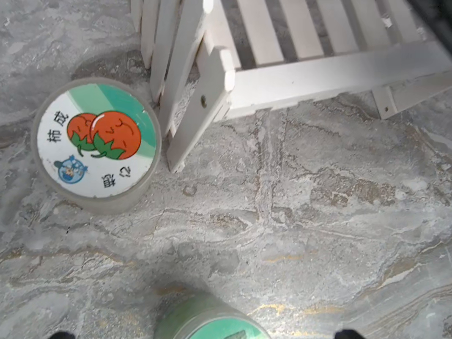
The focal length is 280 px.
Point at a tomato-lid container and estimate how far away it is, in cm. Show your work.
Position in the image: (97, 137)
Opposite edges: (41, 106), (151, 177)
Apparent size = sqrt((151 - 41)^2 + (177 - 106)^2) = 131 px
True size ≈ 8.2 cm
Distance = focal length * true size / apparent size = 280 * 8.2 / 131 = 17.5 cm
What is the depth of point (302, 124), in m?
0.335
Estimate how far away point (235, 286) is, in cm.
28.3
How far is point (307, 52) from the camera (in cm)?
18.8
